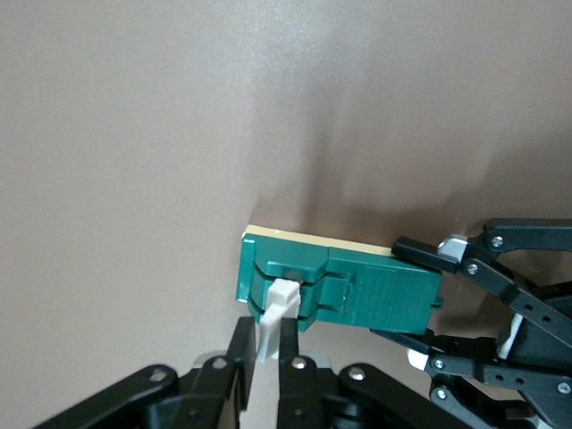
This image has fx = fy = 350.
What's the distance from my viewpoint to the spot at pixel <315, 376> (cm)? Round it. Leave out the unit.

11

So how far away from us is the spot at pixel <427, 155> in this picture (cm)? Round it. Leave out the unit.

21

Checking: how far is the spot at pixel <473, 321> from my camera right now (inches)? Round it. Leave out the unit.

9

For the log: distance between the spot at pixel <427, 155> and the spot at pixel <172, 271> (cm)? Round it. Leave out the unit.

18

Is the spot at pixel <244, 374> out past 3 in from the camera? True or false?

True.

